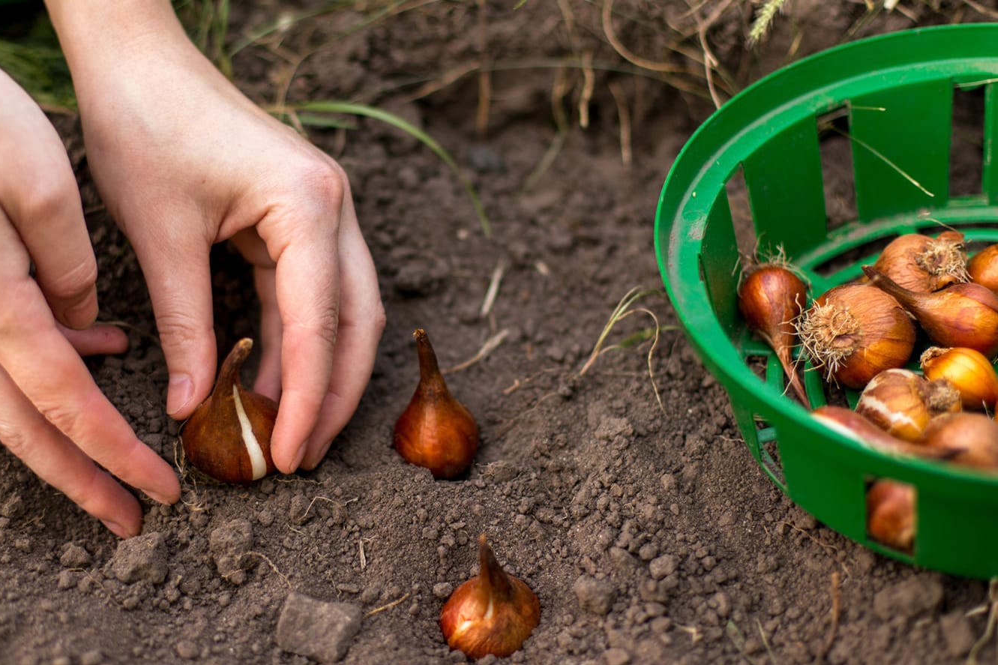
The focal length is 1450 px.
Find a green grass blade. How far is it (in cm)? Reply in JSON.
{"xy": [407, 130], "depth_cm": 53.0}
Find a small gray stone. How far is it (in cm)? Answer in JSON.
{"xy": [316, 627], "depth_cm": 39.1}
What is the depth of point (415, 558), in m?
0.41
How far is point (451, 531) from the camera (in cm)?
41.3
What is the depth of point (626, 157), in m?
0.55
